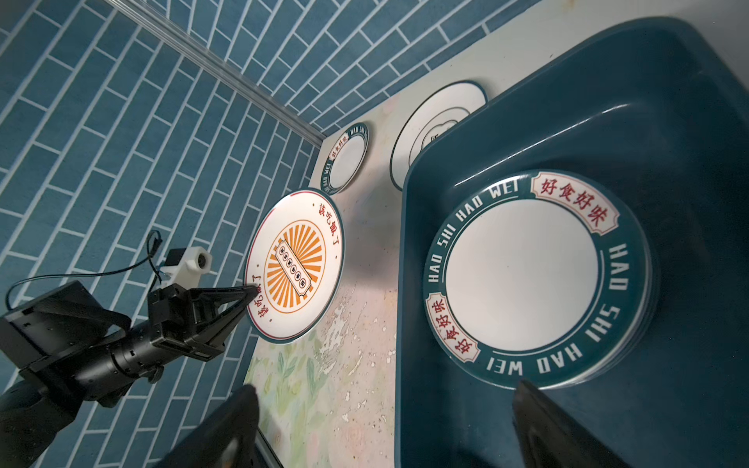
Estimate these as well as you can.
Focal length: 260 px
Question: Which object is farther from the gripper's fingertips in 3D space, the lettered-rim plate seen at column 594, row 340 or the top plate seen at column 448, row 106?
Answer: the top plate

Question: Must the teal-lettered plate seen at column 539, row 303 go left or right to be in the horizontal centre of the picture?
Answer: left

Question: Is a 20 cm forward movement of the gripper going to undershoot the teal-lettered plate seen at column 539, row 303 with the fingertips? True or false?
Answer: false

Question: Which vertical direction in the frame gets the teal-lettered plate seen at column 539, row 303 over to the top plate seen at column 448, row 106?
Answer: up

